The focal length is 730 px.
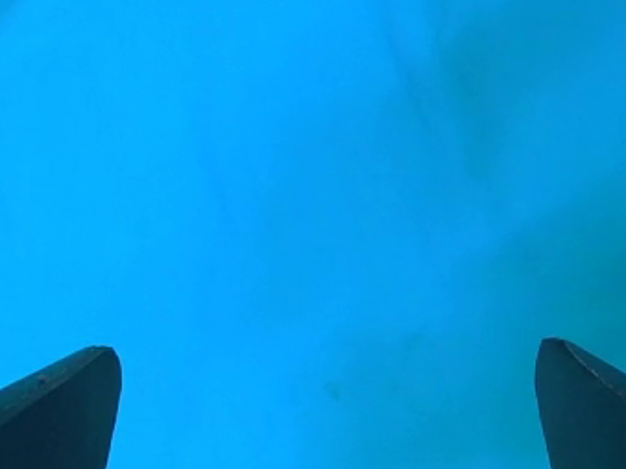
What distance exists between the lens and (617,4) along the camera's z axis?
0.642 feet

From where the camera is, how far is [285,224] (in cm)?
25.8

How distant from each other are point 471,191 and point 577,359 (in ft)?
0.333

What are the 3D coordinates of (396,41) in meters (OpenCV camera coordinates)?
(0.026, -0.060, 0.230)

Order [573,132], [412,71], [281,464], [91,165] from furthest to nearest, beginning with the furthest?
[91,165] → [281,464] → [412,71] → [573,132]

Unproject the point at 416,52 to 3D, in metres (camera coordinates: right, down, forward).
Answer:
(0.032, -0.056, 0.227)

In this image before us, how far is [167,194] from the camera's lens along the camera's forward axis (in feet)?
0.936

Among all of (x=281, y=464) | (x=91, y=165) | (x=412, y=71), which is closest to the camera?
(x=412, y=71)

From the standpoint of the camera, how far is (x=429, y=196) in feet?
0.751

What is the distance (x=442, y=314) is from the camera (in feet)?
0.756

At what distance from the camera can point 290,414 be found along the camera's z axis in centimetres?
26.5

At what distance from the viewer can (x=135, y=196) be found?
0.964ft

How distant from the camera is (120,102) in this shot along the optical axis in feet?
0.962

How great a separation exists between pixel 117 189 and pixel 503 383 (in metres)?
0.170

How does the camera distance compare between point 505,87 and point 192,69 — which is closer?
point 505,87

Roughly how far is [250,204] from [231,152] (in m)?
0.020

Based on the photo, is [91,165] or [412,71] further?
[91,165]

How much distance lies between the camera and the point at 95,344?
0.315 m

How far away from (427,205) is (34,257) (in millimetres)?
189

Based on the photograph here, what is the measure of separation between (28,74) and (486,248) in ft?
0.689

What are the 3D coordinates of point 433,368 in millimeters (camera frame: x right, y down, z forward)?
(39, 43, 234)

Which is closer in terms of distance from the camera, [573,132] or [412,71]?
[573,132]

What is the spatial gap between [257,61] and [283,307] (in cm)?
8.7
